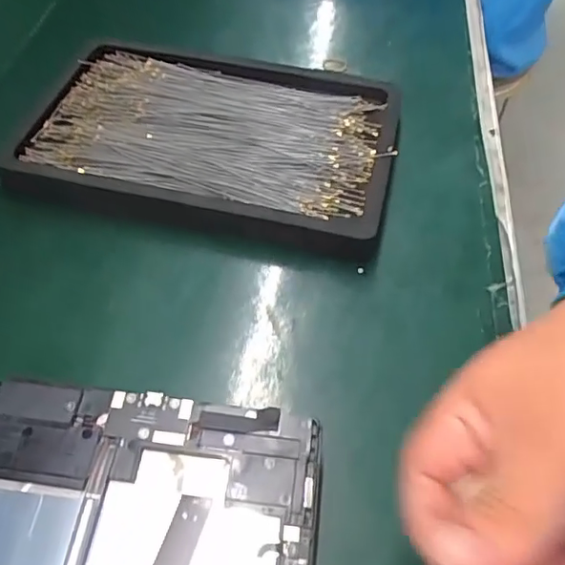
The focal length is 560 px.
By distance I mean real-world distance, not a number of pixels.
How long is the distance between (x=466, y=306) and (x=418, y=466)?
0.512 feet

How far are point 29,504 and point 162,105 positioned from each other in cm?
26.2

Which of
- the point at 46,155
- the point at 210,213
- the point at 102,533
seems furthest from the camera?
the point at 46,155

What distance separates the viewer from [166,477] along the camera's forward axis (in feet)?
0.767

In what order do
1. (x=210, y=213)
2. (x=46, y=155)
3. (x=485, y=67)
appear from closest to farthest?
(x=210, y=213) → (x=46, y=155) → (x=485, y=67)

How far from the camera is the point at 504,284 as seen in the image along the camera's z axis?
1.069 ft

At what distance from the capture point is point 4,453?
0.775ft

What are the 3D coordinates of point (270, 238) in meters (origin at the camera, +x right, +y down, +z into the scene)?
(-0.007, -0.026, 0.331)

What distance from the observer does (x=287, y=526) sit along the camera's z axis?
22.3 cm

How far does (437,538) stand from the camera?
15.6 centimetres

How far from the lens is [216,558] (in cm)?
21.7

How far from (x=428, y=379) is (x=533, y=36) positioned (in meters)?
0.791

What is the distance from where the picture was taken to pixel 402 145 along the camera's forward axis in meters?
0.381

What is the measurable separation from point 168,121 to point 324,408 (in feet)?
0.716

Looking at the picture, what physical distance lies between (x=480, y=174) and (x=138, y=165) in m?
0.226

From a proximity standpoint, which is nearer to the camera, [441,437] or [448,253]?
[441,437]

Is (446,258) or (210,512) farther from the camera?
(446,258)

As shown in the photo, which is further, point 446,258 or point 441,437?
point 446,258

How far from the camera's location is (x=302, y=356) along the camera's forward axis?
0.293 metres

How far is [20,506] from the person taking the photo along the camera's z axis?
0.227m

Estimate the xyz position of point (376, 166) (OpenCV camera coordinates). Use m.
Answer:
(0.060, -0.074, 0.357)

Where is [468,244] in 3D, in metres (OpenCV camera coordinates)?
(0.113, -0.023, 0.341)

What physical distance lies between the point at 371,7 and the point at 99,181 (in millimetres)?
334
